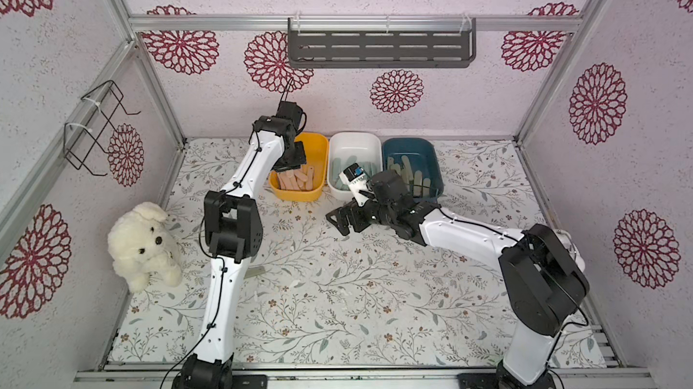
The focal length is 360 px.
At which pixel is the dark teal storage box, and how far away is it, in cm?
(422, 153), 116.3 cm
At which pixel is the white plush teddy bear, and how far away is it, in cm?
(142, 245), 78.5 cm
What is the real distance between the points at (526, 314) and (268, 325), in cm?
57.0
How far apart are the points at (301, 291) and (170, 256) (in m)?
0.329
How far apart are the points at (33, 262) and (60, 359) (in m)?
0.220
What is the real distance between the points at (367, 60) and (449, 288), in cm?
62.5
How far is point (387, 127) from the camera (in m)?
1.264
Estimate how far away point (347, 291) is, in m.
0.901
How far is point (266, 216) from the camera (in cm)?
104.5
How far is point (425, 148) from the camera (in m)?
1.147
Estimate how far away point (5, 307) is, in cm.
61.4
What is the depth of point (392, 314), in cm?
86.5
